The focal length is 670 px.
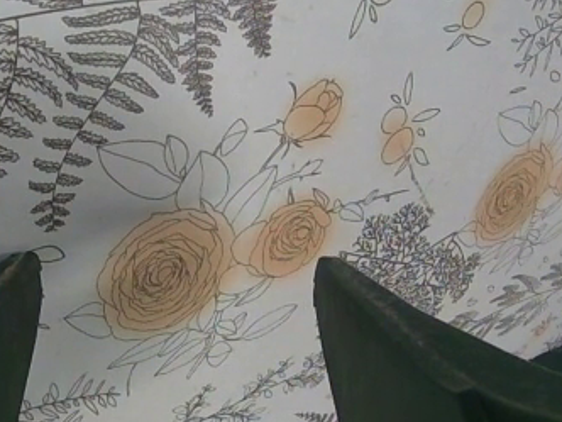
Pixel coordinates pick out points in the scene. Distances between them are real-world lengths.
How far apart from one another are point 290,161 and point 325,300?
5.1 centimetres

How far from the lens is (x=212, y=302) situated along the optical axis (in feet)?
0.621

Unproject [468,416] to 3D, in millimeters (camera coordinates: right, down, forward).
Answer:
(19, 22, 74)

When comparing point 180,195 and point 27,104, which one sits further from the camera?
point 180,195

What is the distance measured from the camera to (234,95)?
0.157 m

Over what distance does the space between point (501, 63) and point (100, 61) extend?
134 mm

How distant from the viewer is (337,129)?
185mm

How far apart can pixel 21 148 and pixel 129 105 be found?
0.025m

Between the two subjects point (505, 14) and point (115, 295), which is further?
point (505, 14)

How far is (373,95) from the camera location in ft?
0.613

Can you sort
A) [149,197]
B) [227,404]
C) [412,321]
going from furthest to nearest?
[227,404] > [149,197] > [412,321]

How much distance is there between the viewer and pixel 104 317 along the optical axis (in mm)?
167

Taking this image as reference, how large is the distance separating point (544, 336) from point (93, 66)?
0.291 m

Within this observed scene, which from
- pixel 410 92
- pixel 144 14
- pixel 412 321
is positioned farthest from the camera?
pixel 410 92

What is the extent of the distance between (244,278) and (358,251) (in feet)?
0.147

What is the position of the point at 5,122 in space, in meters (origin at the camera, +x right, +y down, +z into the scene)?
(-0.054, -0.017, 0.125)

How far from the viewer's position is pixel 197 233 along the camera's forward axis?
0.564ft

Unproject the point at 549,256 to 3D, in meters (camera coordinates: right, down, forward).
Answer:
(0.115, 0.019, 0.307)

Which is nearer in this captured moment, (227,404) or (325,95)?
(325,95)

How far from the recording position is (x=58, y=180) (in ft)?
0.455

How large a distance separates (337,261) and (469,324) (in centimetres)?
17.1

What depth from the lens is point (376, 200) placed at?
21.2 centimetres

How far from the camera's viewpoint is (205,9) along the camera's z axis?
0.141 m
